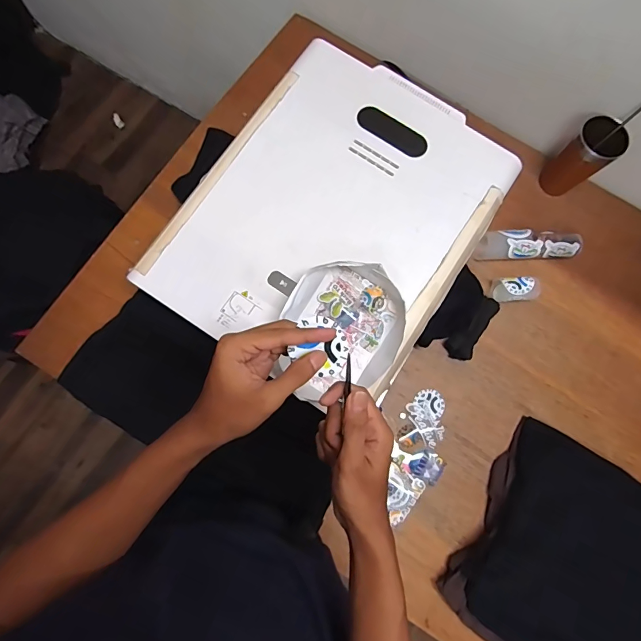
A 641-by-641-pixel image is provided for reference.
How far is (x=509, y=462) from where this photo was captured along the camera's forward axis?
0.71 meters

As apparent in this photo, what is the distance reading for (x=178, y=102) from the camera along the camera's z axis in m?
1.76

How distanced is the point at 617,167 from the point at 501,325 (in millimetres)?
613

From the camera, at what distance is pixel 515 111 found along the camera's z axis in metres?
0.92

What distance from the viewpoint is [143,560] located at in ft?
1.18

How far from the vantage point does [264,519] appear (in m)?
0.52

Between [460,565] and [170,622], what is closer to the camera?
[170,622]

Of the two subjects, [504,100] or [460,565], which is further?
[504,100]

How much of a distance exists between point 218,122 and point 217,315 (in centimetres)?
47.1

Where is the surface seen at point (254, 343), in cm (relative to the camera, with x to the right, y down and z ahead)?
(-5.7, 2.0, 35.2)

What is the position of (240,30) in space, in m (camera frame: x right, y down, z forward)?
(-0.340, -1.227, 1.711)

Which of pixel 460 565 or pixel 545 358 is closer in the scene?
pixel 460 565

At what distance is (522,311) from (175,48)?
1.73 meters

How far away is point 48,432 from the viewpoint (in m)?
1.45

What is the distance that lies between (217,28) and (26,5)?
3.070ft

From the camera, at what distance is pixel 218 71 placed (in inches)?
68.68

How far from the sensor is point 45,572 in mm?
323

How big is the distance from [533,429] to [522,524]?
159 mm

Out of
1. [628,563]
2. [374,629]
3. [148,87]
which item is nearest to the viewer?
[374,629]

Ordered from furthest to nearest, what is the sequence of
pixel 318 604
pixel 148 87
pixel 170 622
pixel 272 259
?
pixel 148 87 → pixel 272 259 → pixel 318 604 → pixel 170 622

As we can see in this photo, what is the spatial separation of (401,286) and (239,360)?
32.5 centimetres

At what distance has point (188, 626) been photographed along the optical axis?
1.049 ft

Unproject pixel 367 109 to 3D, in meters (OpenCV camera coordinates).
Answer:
(0.077, -0.340, 0.651)
